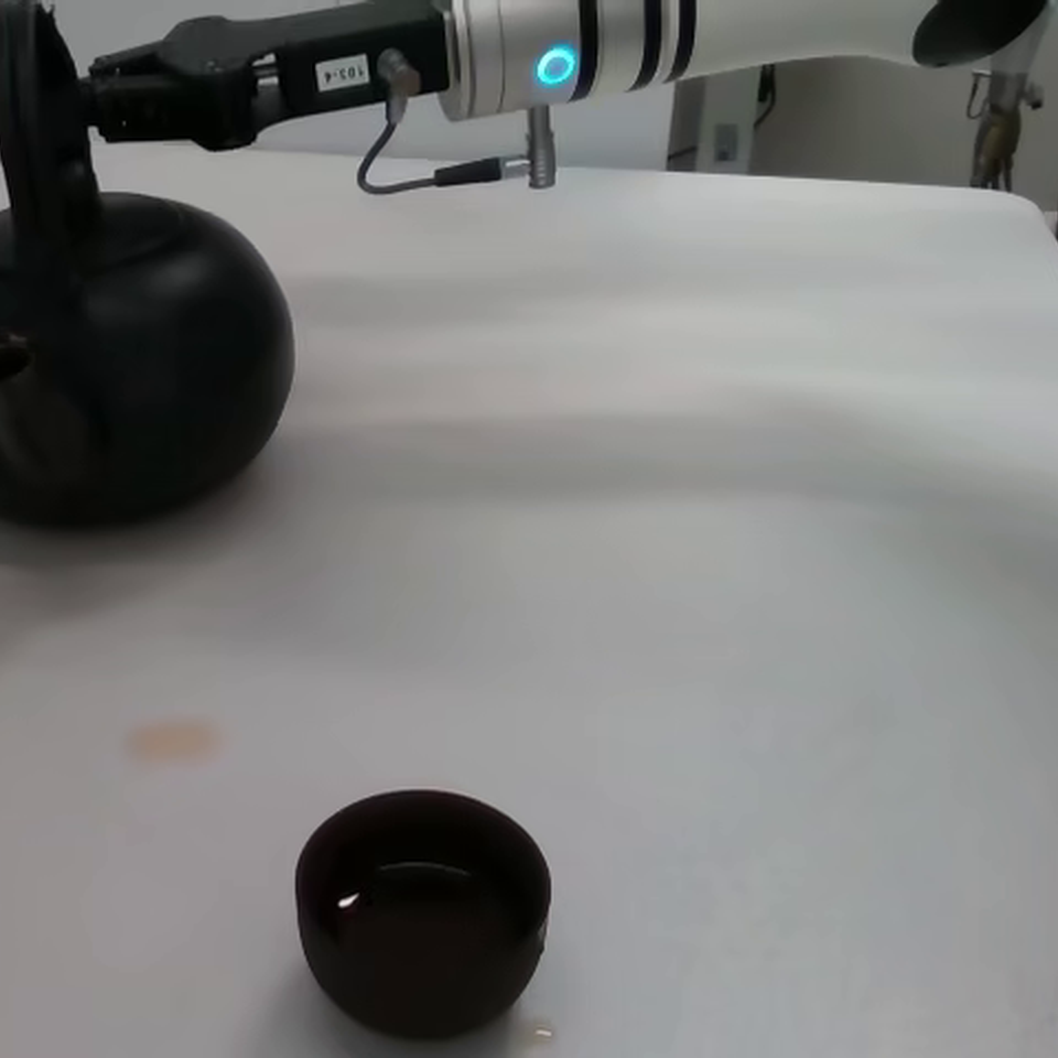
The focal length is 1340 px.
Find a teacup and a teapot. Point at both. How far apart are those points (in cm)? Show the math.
Teacup: at (426, 911), depth ≈ 29.3 cm
Teapot: at (89, 353), depth ≈ 39.8 cm
Gap across the image ≈ 16.5 cm
Depth gap = 39.8 - 29.3 = 10.5 cm
Total distance = √(gap across the image² + depth gap²) = √(16.5² + 10.5²) = 19.6 cm
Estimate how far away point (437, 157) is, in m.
0.851
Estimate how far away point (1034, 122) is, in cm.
239.4
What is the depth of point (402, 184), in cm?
79.1
